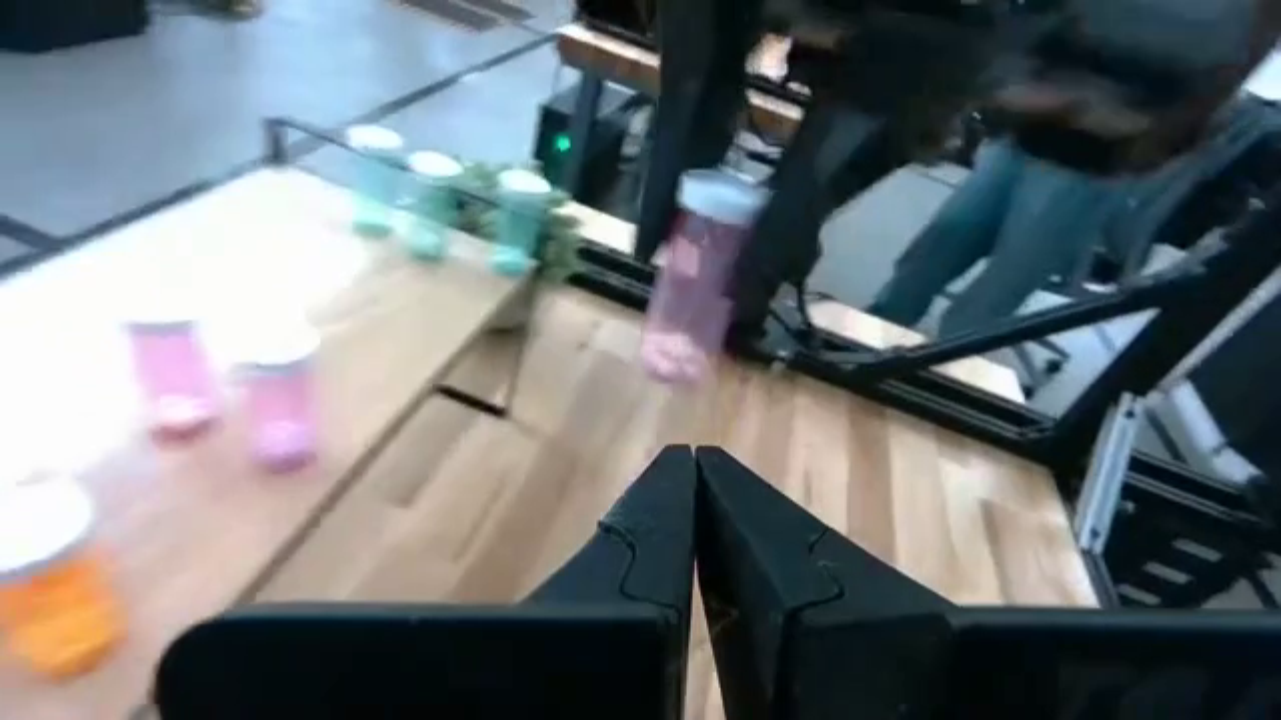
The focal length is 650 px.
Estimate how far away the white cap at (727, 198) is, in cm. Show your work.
Actual size ≈ 2.5 cm
Opposite edges: (681, 182), (758, 210)
Apparent size = √((758 − 681)² + (210 − 182)²) = 82 px
Depth = focal length × actual size / apparent size = 650 × 2.5 / 82 = 19.8 cm
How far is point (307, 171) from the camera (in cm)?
44.5
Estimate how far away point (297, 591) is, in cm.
37.3
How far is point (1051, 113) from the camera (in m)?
0.18
